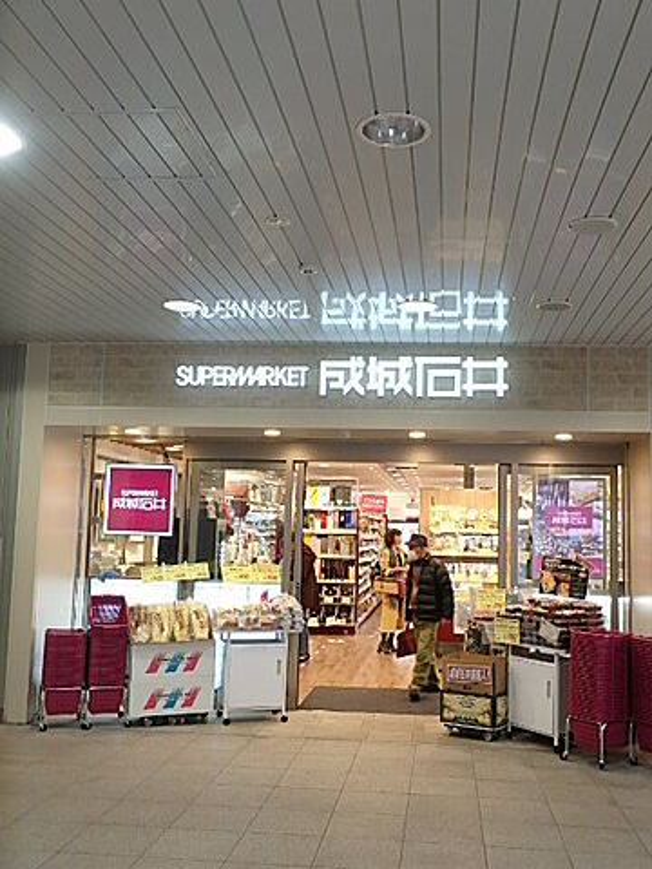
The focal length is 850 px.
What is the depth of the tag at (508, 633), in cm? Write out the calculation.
Edges: (506, 617), (506, 645)
Real span: about 22.1 cm
Apparent span = 645 - 617 = 28 px
Distance from the camera = focal length * real span / apparent span = 850 * 22.1 / 28 = 670.9 cm
